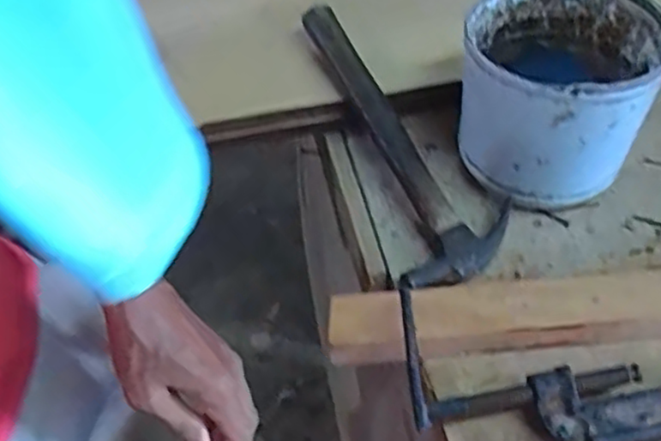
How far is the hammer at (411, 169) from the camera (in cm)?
65.6
